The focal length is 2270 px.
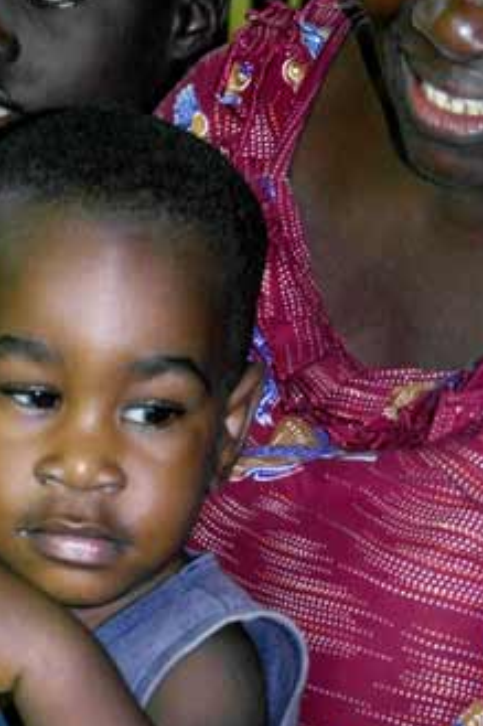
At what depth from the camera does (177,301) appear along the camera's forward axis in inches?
48.2

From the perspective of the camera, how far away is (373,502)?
1231 millimetres

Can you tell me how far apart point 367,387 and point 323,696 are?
0.18 m

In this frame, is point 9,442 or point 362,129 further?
point 362,129

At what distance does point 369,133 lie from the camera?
1414mm

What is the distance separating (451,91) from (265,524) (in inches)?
10.5

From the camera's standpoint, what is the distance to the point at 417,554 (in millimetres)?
1205

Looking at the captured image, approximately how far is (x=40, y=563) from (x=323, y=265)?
0.30m

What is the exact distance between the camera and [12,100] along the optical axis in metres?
1.72

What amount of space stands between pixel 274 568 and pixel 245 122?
31 cm

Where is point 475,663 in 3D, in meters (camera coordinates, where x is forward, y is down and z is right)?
(1.20, 0.16, 0.12)

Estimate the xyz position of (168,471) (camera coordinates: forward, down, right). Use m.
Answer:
(1.20, 0.06, -0.04)

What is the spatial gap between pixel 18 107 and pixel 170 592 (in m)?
0.59

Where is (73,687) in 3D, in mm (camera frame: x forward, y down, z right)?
(1104, 158, -82)

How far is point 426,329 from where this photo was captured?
4.38ft

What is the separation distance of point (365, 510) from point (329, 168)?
0.27 m

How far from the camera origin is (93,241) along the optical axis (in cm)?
122

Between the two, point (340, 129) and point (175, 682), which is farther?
point (340, 129)

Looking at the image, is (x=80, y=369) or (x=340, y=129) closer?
(x=80, y=369)

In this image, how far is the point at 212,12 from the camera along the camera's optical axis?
1.88 metres

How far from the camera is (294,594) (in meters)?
1.26
